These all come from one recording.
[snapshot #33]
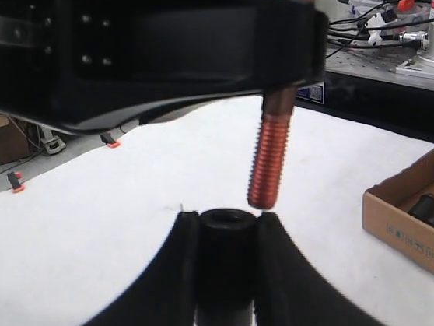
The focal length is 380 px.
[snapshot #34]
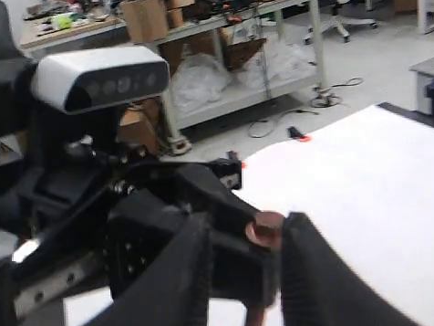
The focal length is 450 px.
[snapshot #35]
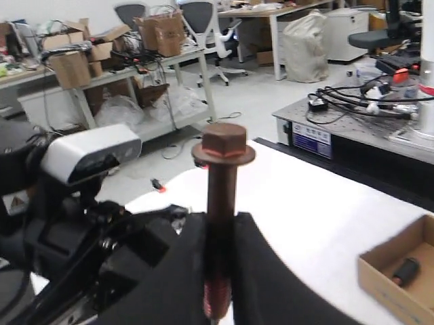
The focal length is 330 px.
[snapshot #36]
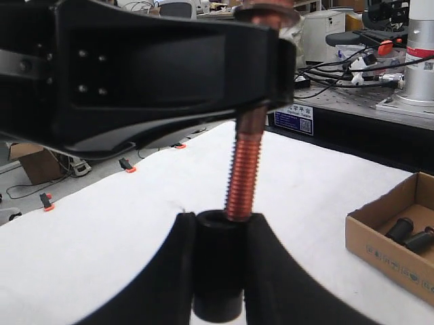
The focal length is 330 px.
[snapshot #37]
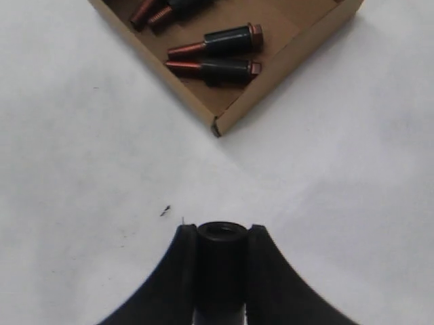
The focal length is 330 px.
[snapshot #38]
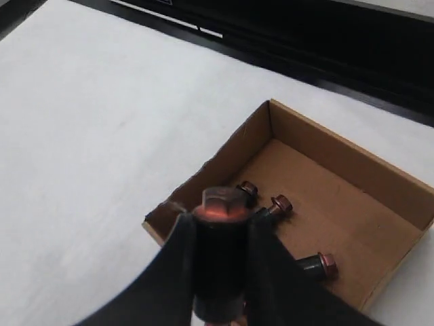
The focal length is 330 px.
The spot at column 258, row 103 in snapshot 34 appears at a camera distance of 2837 mm.
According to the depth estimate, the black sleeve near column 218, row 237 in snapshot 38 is 104 mm from the camera.
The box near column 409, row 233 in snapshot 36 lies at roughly 411 mm from the camera.
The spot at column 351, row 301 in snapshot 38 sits 236 mm from the camera.
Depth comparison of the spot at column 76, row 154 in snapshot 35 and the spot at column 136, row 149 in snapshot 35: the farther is the spot at column 136, row 149 in snapshot 35.
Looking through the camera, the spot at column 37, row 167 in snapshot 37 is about 269 mm away.
